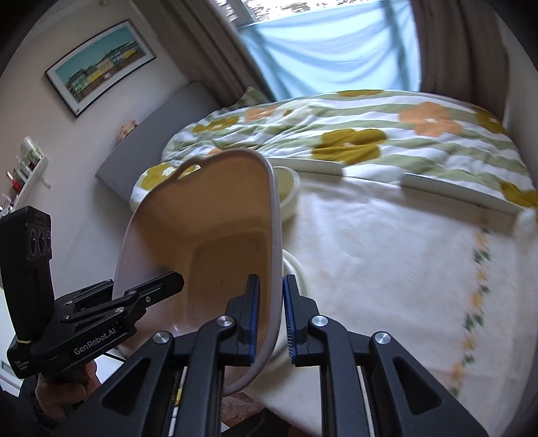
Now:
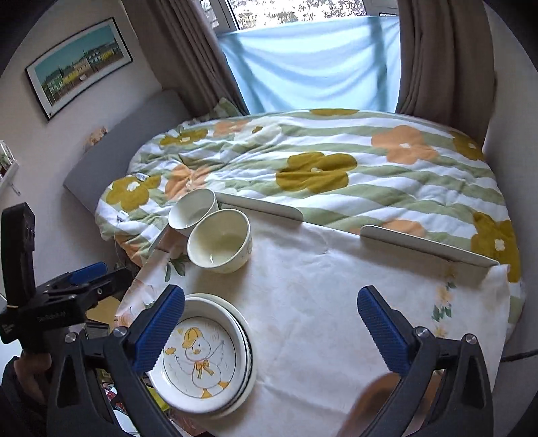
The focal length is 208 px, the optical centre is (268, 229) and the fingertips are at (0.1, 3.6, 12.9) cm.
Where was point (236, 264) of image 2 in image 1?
[283, 216]
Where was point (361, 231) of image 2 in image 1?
[401, 181]
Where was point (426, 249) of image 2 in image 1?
[461, 196]
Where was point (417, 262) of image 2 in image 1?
[454, 209]
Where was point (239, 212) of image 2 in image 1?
[283, 167]
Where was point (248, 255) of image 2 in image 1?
[295, 209]
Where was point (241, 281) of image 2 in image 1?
[290, 233]
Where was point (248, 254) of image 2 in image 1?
[295, 208]
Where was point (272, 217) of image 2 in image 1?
[313, 175]
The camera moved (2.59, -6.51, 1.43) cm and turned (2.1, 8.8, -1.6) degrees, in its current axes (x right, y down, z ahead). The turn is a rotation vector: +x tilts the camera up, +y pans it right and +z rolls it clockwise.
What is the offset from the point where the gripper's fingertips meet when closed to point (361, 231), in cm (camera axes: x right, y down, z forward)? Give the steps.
Match in image 1: (401, 181)
Lens distortion: too large to triangulate
Depth by eye ≈ 30.0 cm
Right of the camera ≈ 14.4 cm
Down from the camera ≈ 0.2 cm
From the fingertips = (right, down, depth) - fingertips = (14.4, 0.2, 30.0) - (0.1, 3.6, 12.9) = (14.3, -3.4, 17.1) cm
Between the fingers? no
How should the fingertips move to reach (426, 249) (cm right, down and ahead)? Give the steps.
Match in image 1: (461, 196)
Lens distortion: too large to triangulate
Depth by eye ≈ 24.8 cm
Right of the camera ≈ 24.0 cm
Down from the camera ≈ 3.0 cm
From the fingertips = (right, down, depth) - fingertips = (24.0, 3.0, 24.8) - (0.1, 3.6, 12.9) = (23.9, -0.6, 11.9) cm
Between the fingers? no
